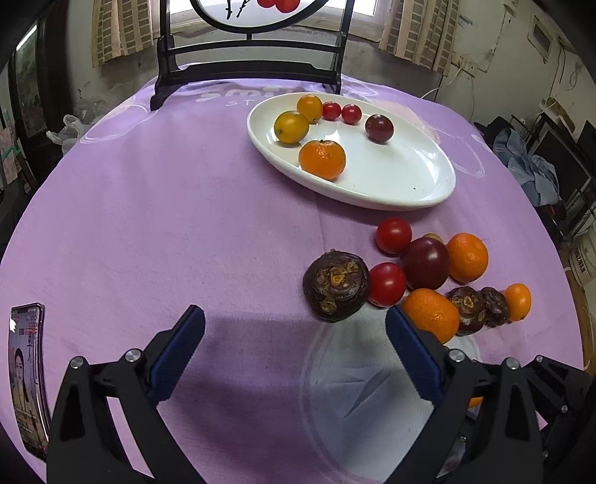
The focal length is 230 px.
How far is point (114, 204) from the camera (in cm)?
17.5
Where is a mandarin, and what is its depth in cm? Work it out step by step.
Position in the image: (322, 159)
Edges: (300, 149), (345, 166)
Apparent size = √((345 − 300)² + (166 − 149)²) = 48 px
Physical size ≈ 4.3 cm
Distance = focal length × physical size / apparent size = 230 × 4.3 / 48 = 20.6 cm
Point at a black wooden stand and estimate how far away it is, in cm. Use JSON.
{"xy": [253, 70], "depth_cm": 34.4}
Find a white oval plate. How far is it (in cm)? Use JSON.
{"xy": [409, 185], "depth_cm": 22.8}
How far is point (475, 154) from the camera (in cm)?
33.0
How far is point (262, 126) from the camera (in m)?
0.240
